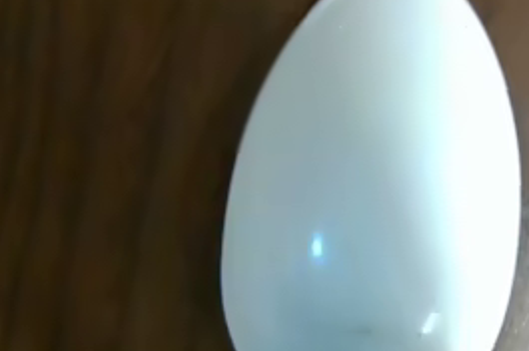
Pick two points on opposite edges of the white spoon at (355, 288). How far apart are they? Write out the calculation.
Physical size ~ 3.5 cm
Edge pixels: (222, 273), (505, 306)
Size in the image = sqrt((505 - 222)**2 + (306 - 273)**2) = 285 px
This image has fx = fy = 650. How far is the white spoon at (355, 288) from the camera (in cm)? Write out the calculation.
Distance = focal length * physical size / size in the image = 650 * 3.5 / 285 = 8.0 cm
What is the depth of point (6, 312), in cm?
9.2
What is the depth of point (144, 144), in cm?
8.3
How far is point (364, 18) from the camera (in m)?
0.070
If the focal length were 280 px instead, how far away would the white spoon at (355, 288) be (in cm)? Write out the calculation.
Distance = focal length * physical size / size in the image = 280 * 3.5 / 285 = 3.4 cm
